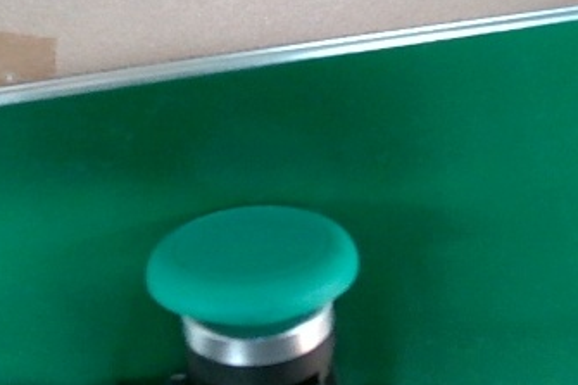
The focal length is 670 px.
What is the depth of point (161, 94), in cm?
13.0
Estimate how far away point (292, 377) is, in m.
0.121
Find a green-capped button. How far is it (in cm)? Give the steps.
Location: (247, 270)
Edge pixels: (147, 271), (356, 271)
Apparent size = 356 - 147 = 209 px
Real size ≈ 3.9 cm
Depth = focal length * real size / apparent size = 670 * 3.9 / 209 = 12.5 cm
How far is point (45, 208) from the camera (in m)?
0.136
